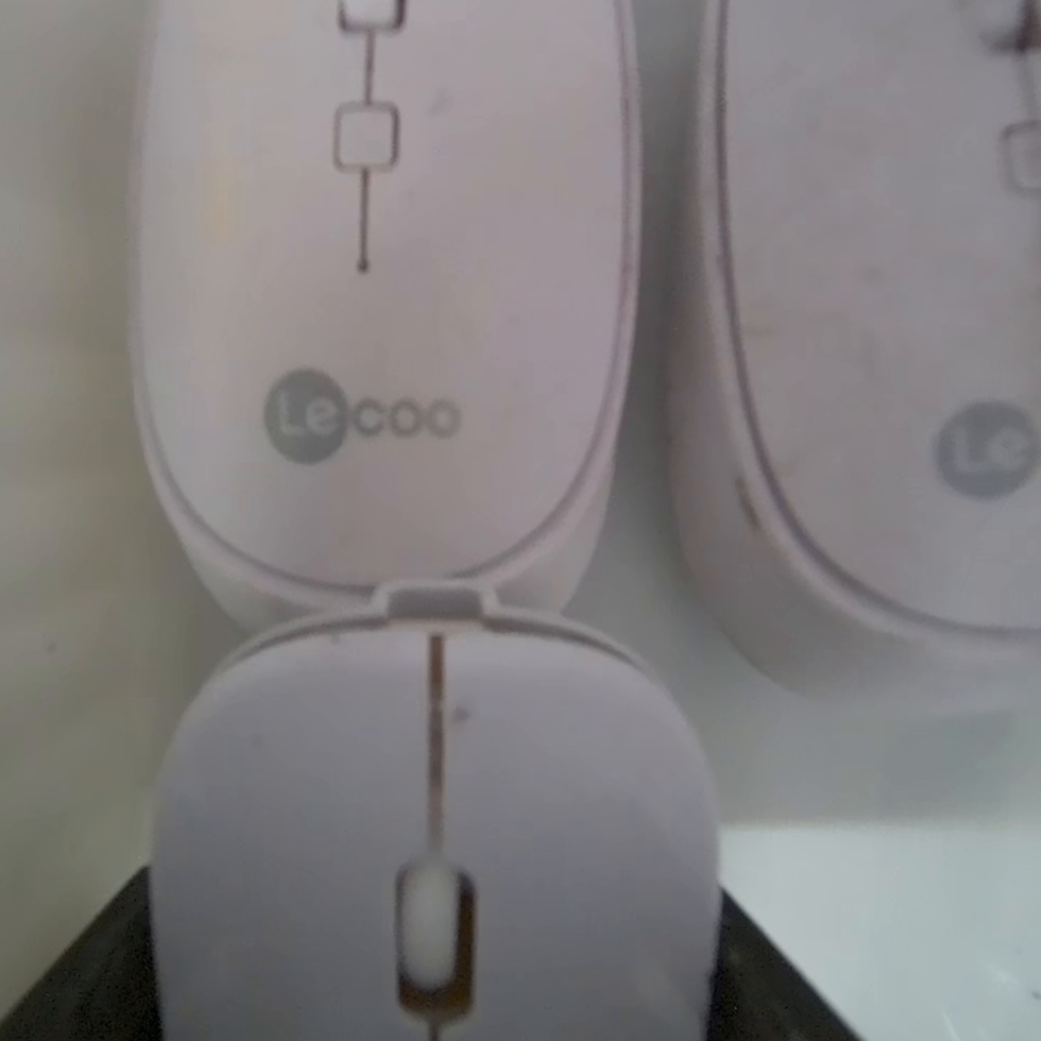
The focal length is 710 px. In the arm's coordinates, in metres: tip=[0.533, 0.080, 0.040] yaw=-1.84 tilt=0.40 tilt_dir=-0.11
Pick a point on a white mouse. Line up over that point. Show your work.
White mouse: at (434, 880)
Spot straight below the gripper: (428, 918)
Offset right in the image ≈ 0.002 m
Offset up in the image ≈ 0.020 m
Image right, in the arm's axes = (cos(yaw), sin(yaw)) = (cos(-1.84), sin(-1.84)) = (-0.266, -0.964)
Image up, in the arm's axes = (-sin(yaw), cos(yaw)) = (0.964, -0.266)
Move = offset right · image right + offset up · image up = 0.002 · (-0.266, -0.964) + 0.020 · (0.964, -0.266) = (0.019, -0.007) m
Target = tip + move = (0.533, 0.080) + (0.019, -0.007) = (0.552, 0.073) m
Length of the move = √(0.019² + (-0.007)²) = 0.02025 m
Lined up already (within 0.02 m)? 0.02025 ≥ 0.02, so no
